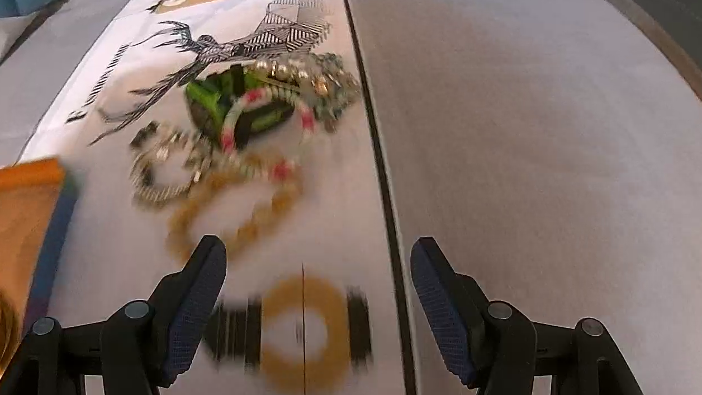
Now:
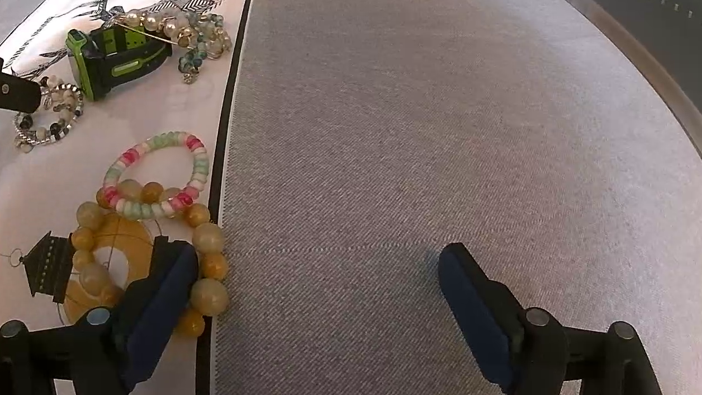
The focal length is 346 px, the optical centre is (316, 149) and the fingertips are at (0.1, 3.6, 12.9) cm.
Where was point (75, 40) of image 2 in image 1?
[204, 91]
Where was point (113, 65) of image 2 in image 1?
[253, 119]
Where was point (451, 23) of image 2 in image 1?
[538, 54]
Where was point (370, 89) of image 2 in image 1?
[495, 134]
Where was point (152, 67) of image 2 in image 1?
[286, 116]
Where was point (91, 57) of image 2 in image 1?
[228, 113]
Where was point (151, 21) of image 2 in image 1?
[282, 69]
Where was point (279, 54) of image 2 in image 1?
[405, 97]
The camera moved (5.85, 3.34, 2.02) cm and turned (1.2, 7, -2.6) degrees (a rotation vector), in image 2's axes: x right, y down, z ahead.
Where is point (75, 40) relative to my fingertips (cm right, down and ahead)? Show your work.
Same point in image 1: (204, 91)
Lens distortion: too large to triangulate
Depth ~ 16.1 cm
Right of the camera ~ -14.3 cm
Down from the camera ~ -6.4 cm
Offset = (right, down, depth) - fingertips = (-14.3, -6.4, 16.1) - (0.1, 3.6, 12.9) = (-14.4, -10.0, 3.2) cm
If I closed now, would that point be between the fingertips? no
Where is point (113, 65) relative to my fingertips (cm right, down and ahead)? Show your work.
Same point in image 1: (253, 119)
Lens distortion: too large to triangulate
Depth ~ 17.4 cm
Right of the camera ~ -11.9 cm
Down from the camera ~ -4.9 cm
Offset = (right, down, depth) - fingertips = (-11.9, -4.9, 17.4) - (0.1, 3.6, 12.9) = (-12.0, -8.5, 4.5) cm
If I closed now, would that point be between the fingertips? no
